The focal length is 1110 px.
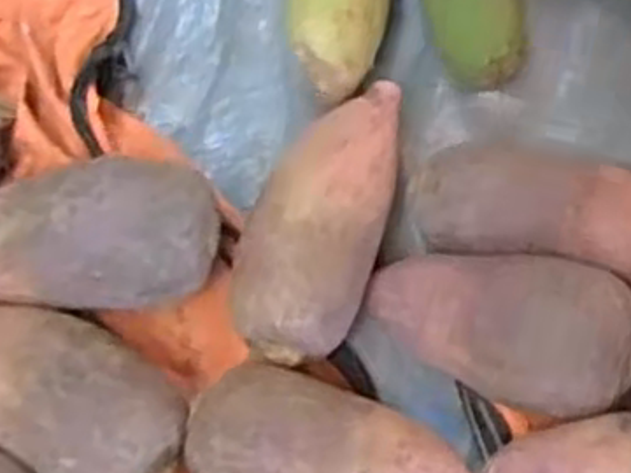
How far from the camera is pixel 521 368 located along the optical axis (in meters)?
0.53

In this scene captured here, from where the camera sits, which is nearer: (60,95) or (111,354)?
(111,354)

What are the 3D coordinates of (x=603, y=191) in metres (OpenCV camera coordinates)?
(0.149, -0.023, 0.568)

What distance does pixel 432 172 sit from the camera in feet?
1.89

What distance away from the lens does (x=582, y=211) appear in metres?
0.56

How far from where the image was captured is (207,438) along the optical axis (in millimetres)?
525

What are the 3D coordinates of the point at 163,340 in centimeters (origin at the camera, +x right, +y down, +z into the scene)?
(-8.1, 5.6, 60.6)

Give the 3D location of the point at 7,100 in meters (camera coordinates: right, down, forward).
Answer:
(-0.172, -0.076, 0.636)

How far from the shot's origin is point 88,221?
0.55m

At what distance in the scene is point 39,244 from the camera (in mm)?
554

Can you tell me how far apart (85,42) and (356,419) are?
27.5 centimetres

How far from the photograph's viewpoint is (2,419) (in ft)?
1.77

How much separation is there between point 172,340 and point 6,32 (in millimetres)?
204

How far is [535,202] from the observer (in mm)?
560

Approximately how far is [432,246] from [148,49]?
21.1cm

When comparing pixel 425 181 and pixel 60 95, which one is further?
pixel 60 95

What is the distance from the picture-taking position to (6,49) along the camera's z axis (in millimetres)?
642

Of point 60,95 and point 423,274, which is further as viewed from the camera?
point 60,95

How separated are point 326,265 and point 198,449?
4.20 inches

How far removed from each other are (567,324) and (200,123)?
0.793 ft

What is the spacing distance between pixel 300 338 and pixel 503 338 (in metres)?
0.10
